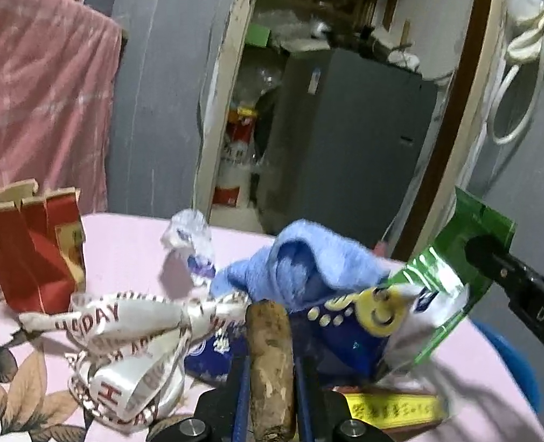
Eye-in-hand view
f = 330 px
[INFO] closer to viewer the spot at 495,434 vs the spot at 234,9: The spot at 495,434
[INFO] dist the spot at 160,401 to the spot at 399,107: 1282 mm
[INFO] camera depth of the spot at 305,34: 1701 mm
